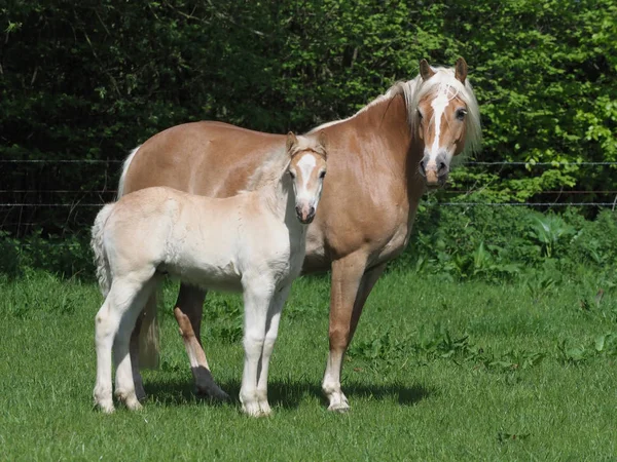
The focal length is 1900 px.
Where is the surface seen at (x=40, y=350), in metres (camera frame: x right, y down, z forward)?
(-2.21, 0.99, 15.67)

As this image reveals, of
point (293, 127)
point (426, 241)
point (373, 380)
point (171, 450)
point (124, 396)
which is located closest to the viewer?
point (171, 450)

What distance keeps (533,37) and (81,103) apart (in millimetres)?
7627

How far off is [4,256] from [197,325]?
846cm

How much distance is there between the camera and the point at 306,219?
10.8 metres

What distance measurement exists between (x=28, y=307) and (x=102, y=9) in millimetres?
7117

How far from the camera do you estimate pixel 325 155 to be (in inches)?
455

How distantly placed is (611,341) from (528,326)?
1.84 m

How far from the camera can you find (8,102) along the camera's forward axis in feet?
81.2

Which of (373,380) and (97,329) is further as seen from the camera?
(373,380)

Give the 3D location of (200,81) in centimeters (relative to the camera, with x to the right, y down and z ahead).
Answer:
(-160, -221, 2806)

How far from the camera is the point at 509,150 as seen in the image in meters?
31.3

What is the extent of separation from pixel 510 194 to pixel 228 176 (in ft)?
55.8

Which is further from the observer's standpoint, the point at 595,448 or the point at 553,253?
the point at 553,253

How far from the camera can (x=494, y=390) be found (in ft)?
44.4

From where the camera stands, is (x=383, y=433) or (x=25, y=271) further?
(x=25, y=271)

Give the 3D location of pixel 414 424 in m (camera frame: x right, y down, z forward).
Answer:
(0.65, 1.18, 11.59)

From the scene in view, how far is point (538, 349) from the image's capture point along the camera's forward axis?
1641cm

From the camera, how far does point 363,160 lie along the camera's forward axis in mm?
13219

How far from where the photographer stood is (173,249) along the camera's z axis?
38.8 feet

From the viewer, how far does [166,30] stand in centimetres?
2583

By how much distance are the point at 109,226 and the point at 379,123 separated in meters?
2.46

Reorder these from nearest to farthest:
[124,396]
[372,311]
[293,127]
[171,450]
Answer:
1. [171,450]
2. [124,396]
3. [372,311]
4. [293,127]
